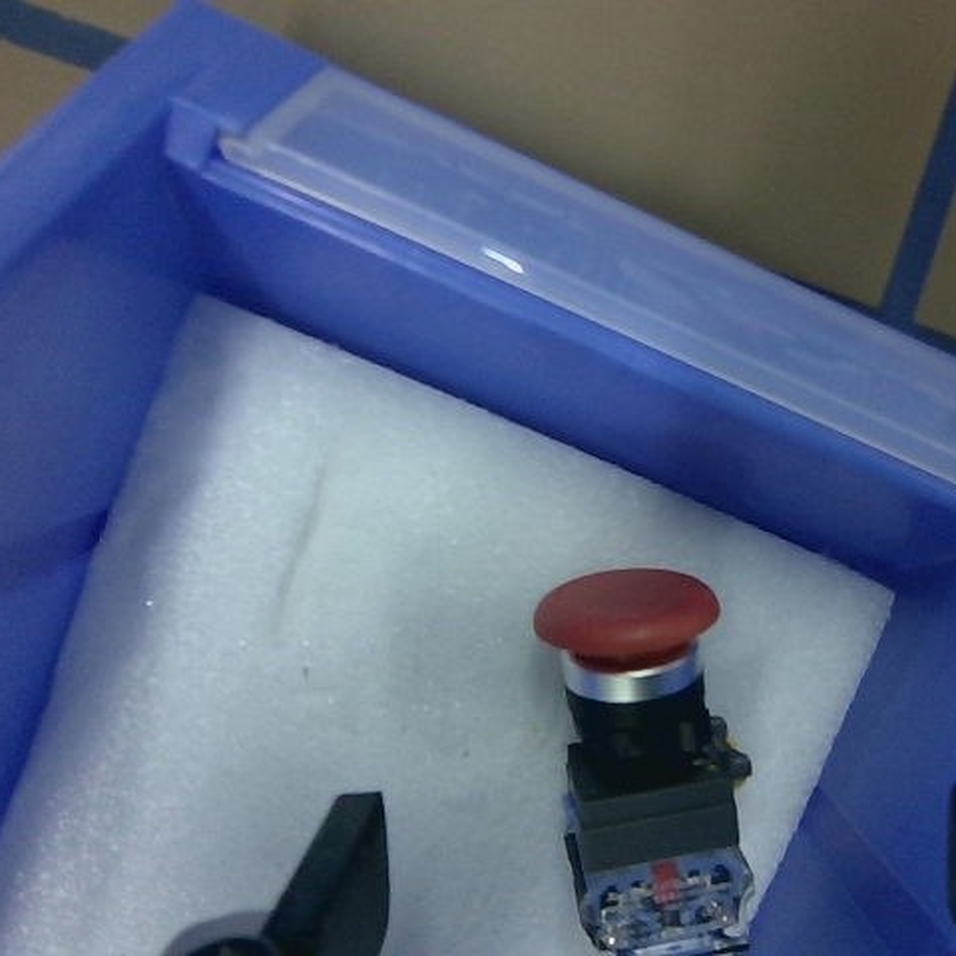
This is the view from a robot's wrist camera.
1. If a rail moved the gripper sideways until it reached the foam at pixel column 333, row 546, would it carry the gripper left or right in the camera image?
left
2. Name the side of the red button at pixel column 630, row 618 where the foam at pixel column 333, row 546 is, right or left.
left
